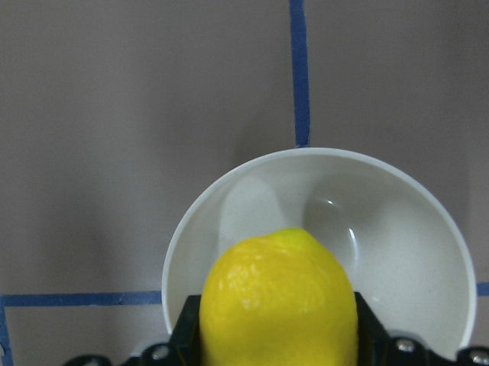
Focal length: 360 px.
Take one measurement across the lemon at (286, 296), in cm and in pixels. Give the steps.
Real size: about 6.2 cm
Edge pixels: (202, 296), (354, 296)
Size in the image = 354 - 202 = 152 px
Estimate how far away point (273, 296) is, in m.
0.134
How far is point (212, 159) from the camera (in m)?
0.242
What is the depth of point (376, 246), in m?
0.236
